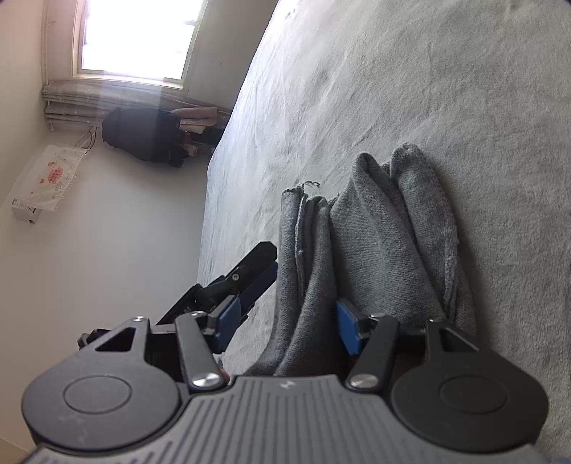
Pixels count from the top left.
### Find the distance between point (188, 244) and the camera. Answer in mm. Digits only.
2169

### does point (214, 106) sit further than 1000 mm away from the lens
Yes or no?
Yes

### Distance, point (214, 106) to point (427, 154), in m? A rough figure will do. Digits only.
2.73

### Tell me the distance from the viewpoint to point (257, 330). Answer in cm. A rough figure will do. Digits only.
46

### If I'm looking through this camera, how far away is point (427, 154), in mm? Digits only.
174

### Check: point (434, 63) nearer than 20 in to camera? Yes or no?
Yes

